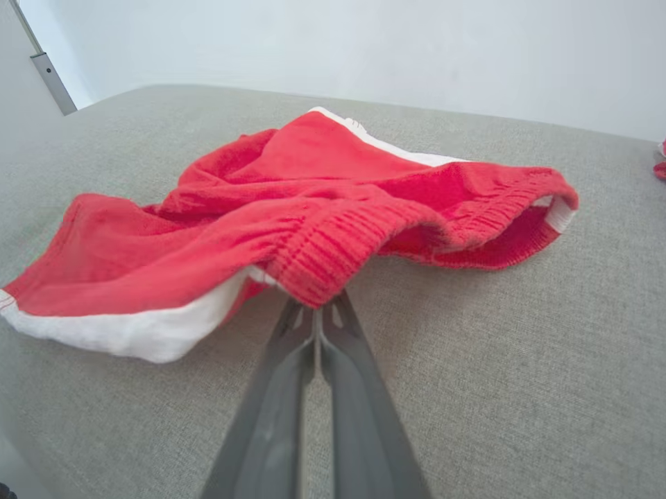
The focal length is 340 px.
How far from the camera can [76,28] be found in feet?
2.90

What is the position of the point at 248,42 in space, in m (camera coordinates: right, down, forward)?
(-0.165, -0.406, 0.696)

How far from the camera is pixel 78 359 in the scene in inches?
8.00

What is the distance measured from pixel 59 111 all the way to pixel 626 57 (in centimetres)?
133.9

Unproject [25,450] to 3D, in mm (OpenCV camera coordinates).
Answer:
(-172, 112, 175)

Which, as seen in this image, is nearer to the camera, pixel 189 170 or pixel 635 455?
pixel 635 455

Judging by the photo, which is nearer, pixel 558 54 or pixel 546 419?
pixel 546 419

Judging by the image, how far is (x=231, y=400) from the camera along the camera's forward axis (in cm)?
17.2

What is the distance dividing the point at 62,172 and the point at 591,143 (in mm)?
532

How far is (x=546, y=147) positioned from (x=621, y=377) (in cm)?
23.7

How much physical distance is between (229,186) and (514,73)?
1.602ft

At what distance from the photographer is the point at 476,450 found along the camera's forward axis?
14.3 cm

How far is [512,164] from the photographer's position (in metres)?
0.30

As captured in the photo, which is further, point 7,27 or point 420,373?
point 7,27

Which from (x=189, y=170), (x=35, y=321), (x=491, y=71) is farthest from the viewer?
(x=491, y=71)

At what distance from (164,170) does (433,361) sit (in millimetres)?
297

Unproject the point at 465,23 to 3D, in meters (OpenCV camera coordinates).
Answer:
(0.193, -0.328, 0.515)

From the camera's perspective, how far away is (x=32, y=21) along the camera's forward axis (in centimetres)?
94.9

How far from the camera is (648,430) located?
14.1 centimetres

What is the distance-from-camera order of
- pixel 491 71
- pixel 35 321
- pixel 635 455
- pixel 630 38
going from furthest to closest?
pixel 491 71
pixel 630 38
pixel 35 321
pixel 635 455

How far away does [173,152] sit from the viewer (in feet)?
1.17

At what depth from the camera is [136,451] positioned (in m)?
0.16

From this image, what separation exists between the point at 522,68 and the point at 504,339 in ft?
1.61
